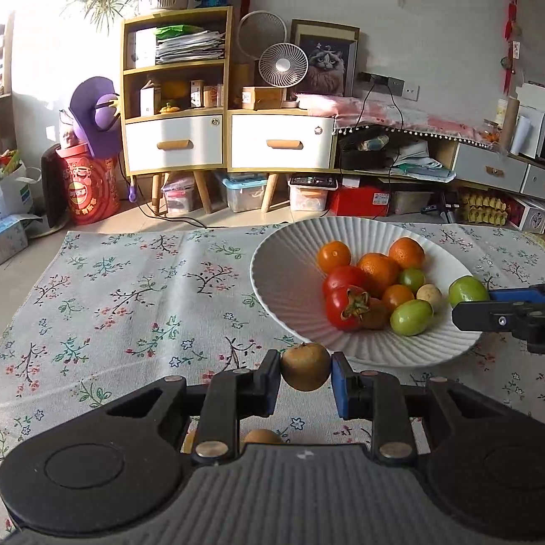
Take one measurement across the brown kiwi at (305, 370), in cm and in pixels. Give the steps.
Actual size ~ 2.2 cm
Edge pixels: (305, 343), (305, 391)
Apparent size = 391 - 343 = 48 px
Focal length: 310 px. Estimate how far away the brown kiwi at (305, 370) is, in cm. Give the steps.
Depth = focal length * actual size / apparent size = 310 * 2.2 / 48 = 14.2 cm
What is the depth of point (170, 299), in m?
0.266
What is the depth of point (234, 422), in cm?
7.3
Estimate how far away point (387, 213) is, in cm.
125.2
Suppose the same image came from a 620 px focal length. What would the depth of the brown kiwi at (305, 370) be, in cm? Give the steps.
Depth = focal length * actual size / apparent size = 620 * 2.2 / 48 = 28.4 cm
